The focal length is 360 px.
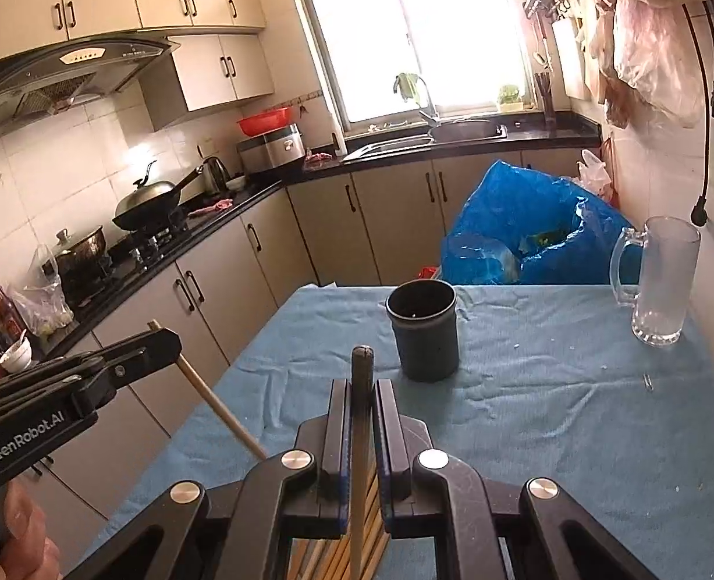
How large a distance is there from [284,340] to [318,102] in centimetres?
178.2

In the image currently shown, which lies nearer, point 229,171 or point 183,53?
point 183,53

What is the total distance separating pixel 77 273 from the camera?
90.7 cm

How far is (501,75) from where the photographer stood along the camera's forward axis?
153.7 cm

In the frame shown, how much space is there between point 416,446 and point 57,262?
1171mm

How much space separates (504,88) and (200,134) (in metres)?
1.70

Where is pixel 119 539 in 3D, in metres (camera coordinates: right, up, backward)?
(-0.048, -0.050, -0.047)

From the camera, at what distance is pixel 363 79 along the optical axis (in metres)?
1.84

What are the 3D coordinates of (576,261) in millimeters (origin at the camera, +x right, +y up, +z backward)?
(379, 51, -531)

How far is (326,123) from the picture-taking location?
1949mm

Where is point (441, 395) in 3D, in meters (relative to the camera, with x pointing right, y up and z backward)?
(0.098, -0.123, -0.395)

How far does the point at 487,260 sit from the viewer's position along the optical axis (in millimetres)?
743

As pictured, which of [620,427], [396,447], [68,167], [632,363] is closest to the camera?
[396,447]

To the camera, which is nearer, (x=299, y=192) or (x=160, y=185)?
(x=160, y=185)

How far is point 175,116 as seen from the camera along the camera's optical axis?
55.68 inches

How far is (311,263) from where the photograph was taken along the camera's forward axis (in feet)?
6.15

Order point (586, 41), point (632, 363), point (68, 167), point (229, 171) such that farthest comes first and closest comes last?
point (229, 171), point (68, 167), point (586, 41), point (632, 363)

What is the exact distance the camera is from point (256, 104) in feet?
6.57

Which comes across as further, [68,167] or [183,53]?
[183,53]

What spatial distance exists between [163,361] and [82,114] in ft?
5.60

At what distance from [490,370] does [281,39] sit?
215.7 centimetres

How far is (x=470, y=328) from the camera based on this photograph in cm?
48.0

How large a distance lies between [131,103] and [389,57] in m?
1.41
